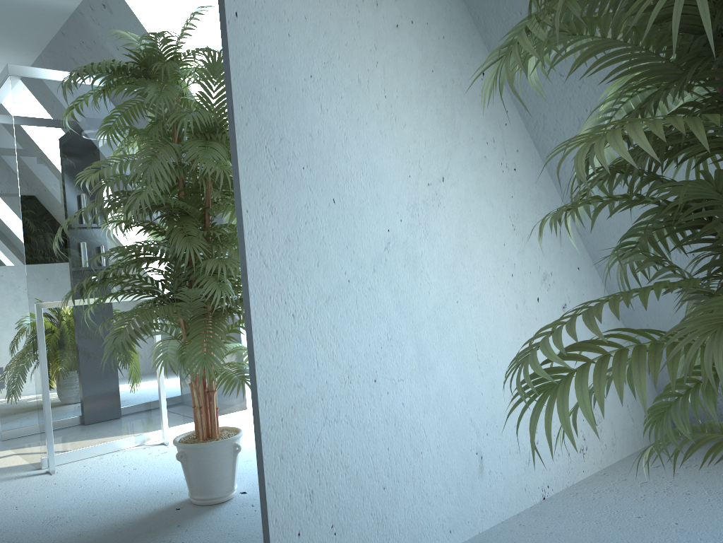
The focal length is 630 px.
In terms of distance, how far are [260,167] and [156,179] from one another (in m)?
0.27

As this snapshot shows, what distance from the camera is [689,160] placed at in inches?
50.5

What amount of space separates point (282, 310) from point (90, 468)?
22.1 inches

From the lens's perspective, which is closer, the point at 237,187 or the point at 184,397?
the point at 184,397

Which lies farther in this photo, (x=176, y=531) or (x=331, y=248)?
(x=331, y=248)

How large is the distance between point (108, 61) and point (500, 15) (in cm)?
131

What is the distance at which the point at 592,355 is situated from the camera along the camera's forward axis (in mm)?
2541

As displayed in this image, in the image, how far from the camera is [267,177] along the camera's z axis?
1588 mm

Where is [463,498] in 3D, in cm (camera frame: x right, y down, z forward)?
(32, 72, 199)

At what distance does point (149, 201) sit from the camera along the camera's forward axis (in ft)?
4.60

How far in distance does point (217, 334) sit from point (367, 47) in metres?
0.95

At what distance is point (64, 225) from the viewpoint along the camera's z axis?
4.22 ft

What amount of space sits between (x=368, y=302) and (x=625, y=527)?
111 cm

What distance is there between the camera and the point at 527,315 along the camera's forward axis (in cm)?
227

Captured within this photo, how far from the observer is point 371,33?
6.07ft

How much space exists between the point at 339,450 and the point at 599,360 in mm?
983

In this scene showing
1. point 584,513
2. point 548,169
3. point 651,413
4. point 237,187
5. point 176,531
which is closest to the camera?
point 651,413

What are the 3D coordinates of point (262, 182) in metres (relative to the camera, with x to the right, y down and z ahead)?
(-0.25, -0.23, 1.58)

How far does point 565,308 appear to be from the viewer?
2432mm

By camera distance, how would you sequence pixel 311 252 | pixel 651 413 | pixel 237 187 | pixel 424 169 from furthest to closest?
pixel 424 169, pixel 311 252, pixel 237 187, pixel 651 413

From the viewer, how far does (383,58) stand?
6.15 feet

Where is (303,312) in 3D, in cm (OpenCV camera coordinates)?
(-15, 11, 164)

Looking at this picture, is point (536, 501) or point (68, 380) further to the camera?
point (536, 501)
